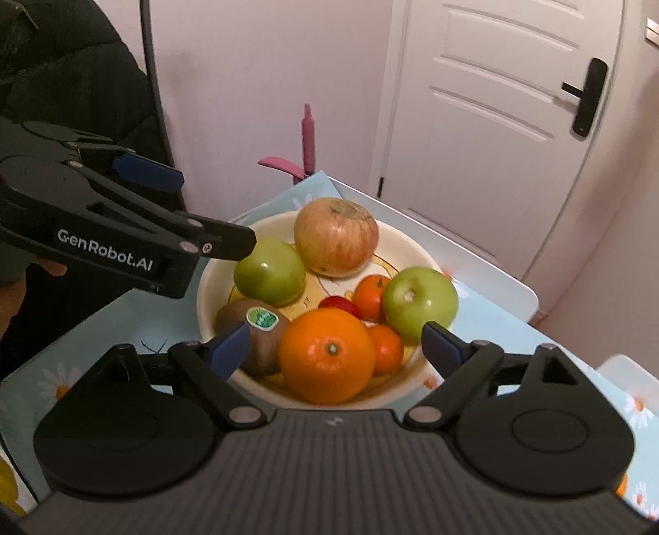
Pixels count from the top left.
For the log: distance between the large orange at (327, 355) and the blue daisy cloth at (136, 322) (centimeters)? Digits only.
17.8
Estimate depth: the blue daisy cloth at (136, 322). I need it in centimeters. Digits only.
22.1
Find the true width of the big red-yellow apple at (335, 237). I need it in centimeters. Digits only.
7.1
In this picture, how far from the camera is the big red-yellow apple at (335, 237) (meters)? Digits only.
0.239
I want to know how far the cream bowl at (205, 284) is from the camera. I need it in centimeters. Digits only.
22.6
